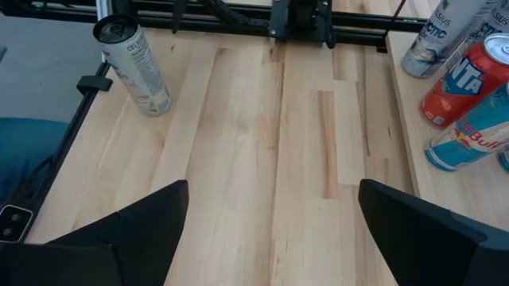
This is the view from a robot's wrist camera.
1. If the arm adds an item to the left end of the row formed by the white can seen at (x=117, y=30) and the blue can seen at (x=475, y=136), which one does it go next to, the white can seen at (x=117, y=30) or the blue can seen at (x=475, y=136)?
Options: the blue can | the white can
the white can
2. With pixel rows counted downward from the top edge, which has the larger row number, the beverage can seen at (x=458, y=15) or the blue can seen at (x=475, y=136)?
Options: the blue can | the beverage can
the blue can
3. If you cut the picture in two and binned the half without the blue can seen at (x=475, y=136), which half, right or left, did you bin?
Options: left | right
left
